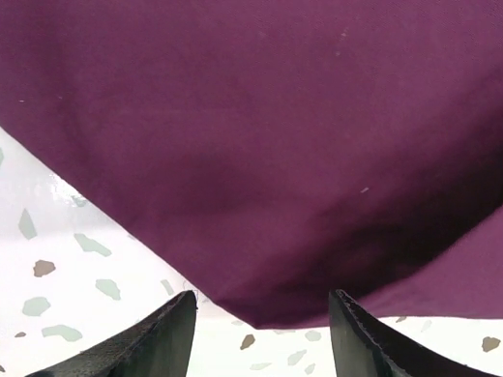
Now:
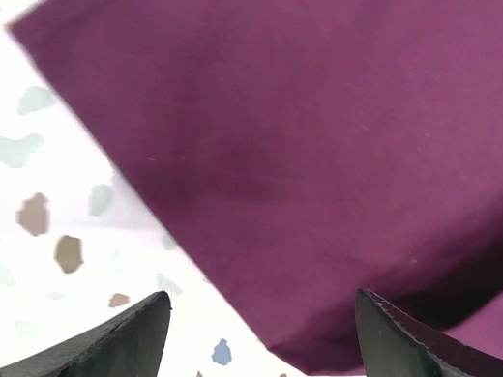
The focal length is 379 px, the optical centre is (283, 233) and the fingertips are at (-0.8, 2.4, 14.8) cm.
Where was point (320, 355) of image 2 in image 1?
[271, 307]
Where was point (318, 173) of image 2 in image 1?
[223, 98]
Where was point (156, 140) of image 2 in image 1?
[23, 81]
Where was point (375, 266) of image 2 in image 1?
[320, 199]
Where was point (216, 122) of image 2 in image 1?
[86, 51]
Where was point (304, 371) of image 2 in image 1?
[252, 324]
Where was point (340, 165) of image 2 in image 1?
[246, 85]
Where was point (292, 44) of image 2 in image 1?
out of view
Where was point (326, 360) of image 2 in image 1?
[279, 309]
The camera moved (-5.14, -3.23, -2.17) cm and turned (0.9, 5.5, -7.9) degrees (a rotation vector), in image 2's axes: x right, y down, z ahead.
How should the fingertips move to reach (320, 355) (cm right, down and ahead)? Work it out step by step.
Match in image 1: (271, 307)
Lens distortion: small
Without the rotation = (271, 307) rotated by (-0.9, -5.5, 7.9) degrees = (224, 309)
Parallax in x = 224 - 320 = -96 px
Pixels from centre = 224 - 283 = -59 px
Depth = (focal length * move right - pixels from centre * move ahead) / parallax = (379 * (-5.14) - (-59) * (-2.17)) / (-96) = (-1948.06 - 128.03) / (-96) = -2076.09 / (-96) = 21.6 cm
Right of the camera = (x - centre x) * depth / focal length = (320 - 283) * 21.6 / 379 = 2.1 cm
Down from the camera = (y - centre y) * depth / focal length = (355 - 233) * 21.6 / 379 = 7.0 cm
Offset = (right, down, depth) - fingertips = (2.1, 7.0, 21.6) - (-0.8, 2.4, 14.8) = (2.9, 4.6, 6.8) cm
If I closed now, would that point be between the fingertips? no
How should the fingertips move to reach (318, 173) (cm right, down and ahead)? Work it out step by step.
Match in image 1: (223, 98)
Lens distortion: small
Without the rotation = (223, 98) rotated by (-0.9, -5.5, 7.9) degrees = (205, 93)
Parallax in x = 205 - 318 = -113 px
Pixels from centre = 205 - 283 = -78 px
Depth = (focal length * move right - pixels from centre * move ahead) / parallax = (379 * (-5.14) - (-78) * (-2.17)) / (-113) = (-1948.06 - 169.26) / (-113) = -2117.32 / (-113) = 18.7 cm
Right of the camera = (x - centre x) * depth / focal length = (318 - 283) * 18.7 / 379 = 1.7 cm
Down from the camera = (y - centre y) * depth / focal length = (173 - 233) * 18.7 / 379 = -3.0 cm
Offset = (right, down, depth) - fingertips = (1.7, -3.0, 18.7) - (-0.8, 2.4, 14.8) = (2.5, -5.4, 3.9) cm
If I closed now, would that point be between the fingertips? no
